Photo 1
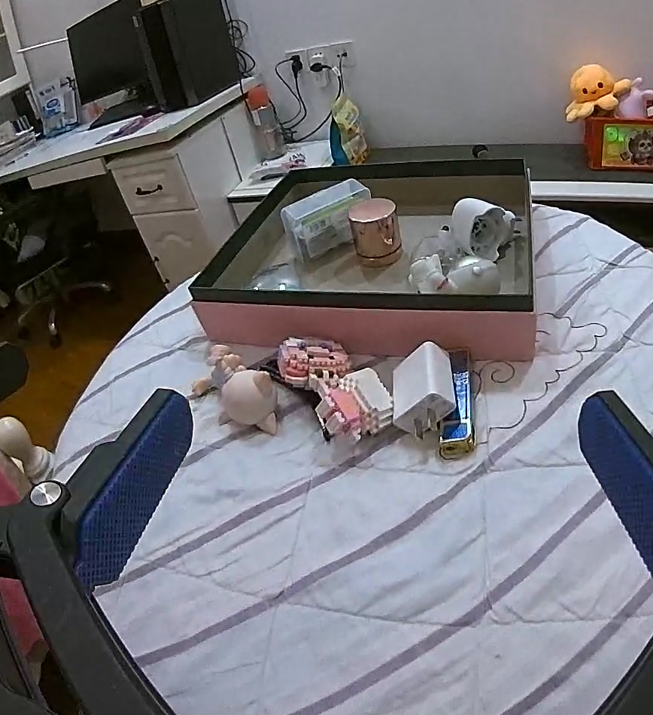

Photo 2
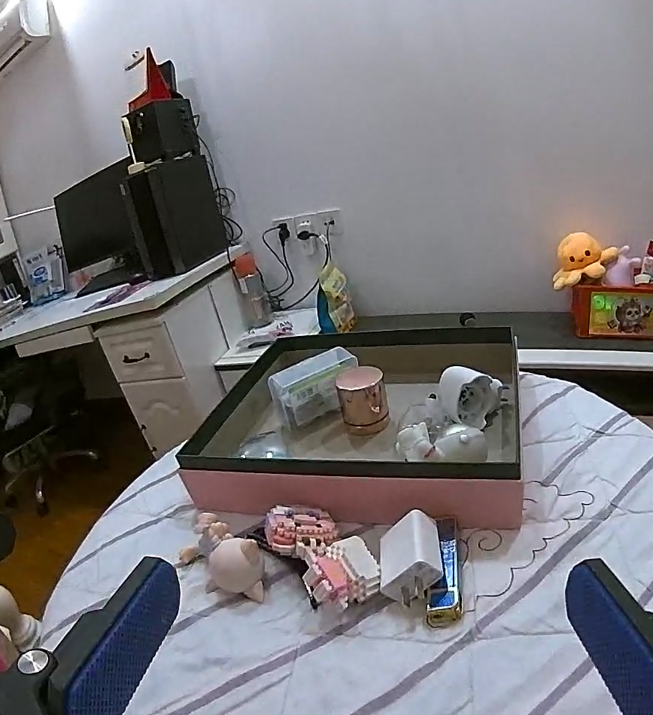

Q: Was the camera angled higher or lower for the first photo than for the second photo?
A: lower
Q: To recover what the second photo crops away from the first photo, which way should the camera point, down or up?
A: down
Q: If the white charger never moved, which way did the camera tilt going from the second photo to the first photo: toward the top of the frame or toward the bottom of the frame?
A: toward the bottom of the frame
